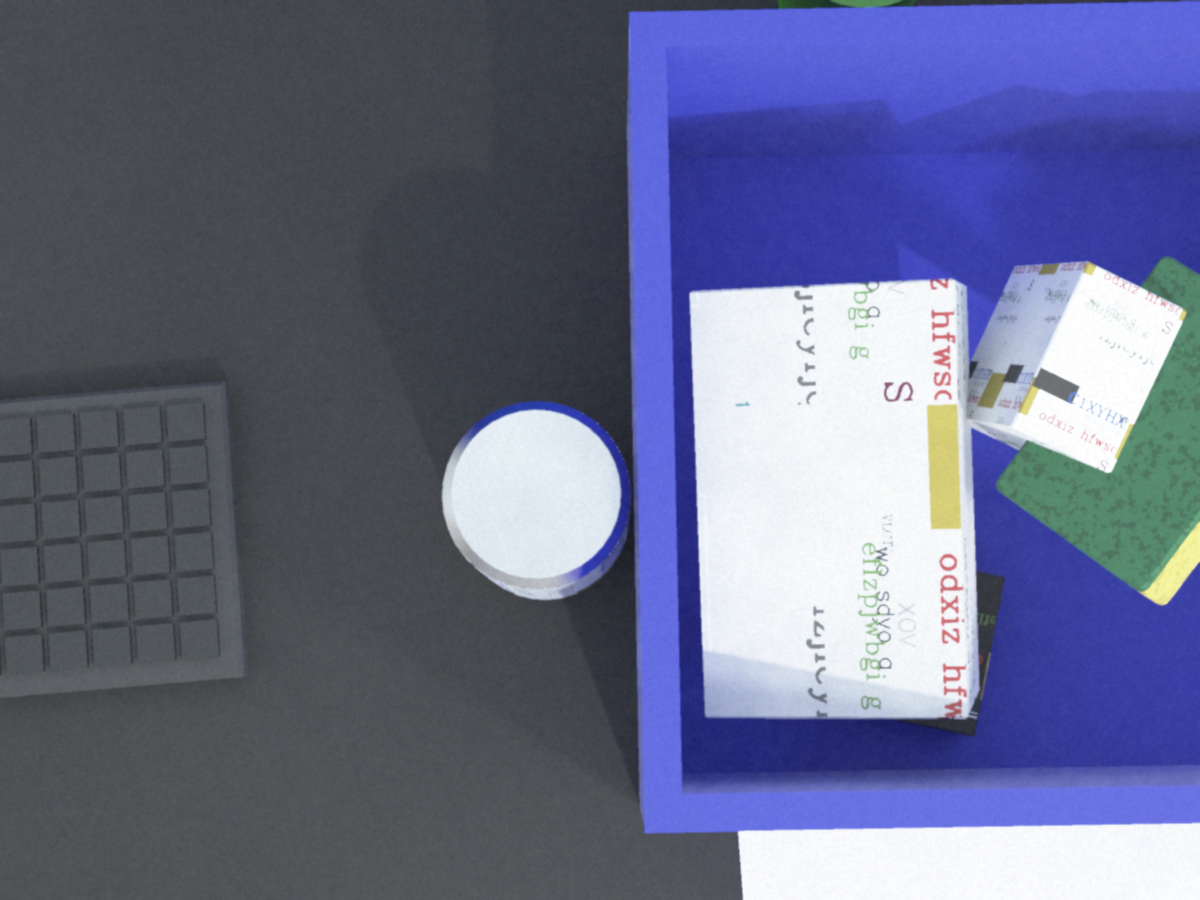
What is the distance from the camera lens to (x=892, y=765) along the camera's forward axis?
90.6 cm

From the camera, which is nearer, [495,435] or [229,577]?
[495,435]

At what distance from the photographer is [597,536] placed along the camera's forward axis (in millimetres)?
810

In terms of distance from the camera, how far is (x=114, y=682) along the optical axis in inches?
35.48

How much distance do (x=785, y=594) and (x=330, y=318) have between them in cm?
26.6

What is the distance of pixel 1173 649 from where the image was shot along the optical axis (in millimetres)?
910

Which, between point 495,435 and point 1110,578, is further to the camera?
point 1110,578

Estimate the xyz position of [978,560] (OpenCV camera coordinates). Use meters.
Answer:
(0.166, 0.049, 0.915)

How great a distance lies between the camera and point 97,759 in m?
0.911

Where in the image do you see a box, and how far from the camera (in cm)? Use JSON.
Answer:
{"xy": [835, 501], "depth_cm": 78.1}

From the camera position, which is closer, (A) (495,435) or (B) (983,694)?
(A) (495,435)

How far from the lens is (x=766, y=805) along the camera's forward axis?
73.9cm

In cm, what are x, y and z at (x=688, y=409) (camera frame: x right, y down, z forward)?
(3.9, -1.8, 92.4)

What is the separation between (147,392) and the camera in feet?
3.003

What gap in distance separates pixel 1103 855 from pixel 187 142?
0.515 metres

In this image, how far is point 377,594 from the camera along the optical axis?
0.919 metres

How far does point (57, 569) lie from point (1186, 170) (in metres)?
0.530

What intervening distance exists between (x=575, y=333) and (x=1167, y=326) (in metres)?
0.278
